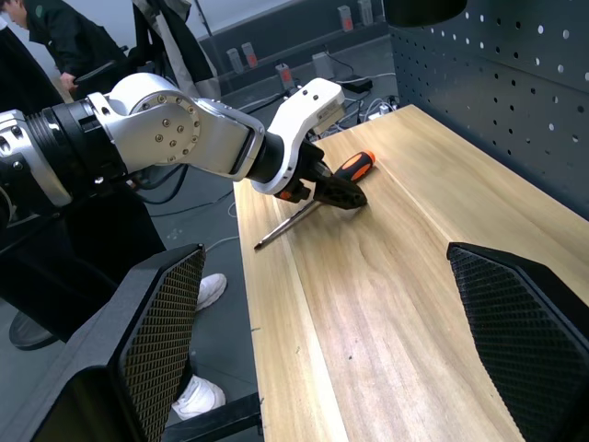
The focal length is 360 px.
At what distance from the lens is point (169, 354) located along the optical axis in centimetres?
7.6

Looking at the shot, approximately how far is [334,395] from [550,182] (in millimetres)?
261

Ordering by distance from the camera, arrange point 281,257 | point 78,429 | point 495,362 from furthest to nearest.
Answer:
point 281,257, point 495,362, point 78,429

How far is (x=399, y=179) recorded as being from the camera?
0.411 metres

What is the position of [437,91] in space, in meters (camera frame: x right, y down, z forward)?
(0.190, -0.166, 0.459)

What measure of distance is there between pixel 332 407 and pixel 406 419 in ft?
0.158

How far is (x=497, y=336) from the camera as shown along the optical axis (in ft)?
0.264

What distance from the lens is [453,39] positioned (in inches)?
14.88

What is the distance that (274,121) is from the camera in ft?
1.151

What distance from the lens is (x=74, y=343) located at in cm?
6.1

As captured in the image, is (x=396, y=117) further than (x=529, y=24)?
Yes

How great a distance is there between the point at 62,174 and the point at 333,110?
0.228m

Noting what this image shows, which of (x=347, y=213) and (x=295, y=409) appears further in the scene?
(x=347, y=213)

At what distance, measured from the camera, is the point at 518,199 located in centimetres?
32.7

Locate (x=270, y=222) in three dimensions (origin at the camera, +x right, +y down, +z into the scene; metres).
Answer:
(-0.023, 0.001, 0.426)

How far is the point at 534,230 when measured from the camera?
296 mm

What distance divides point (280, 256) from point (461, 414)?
0.702 feet

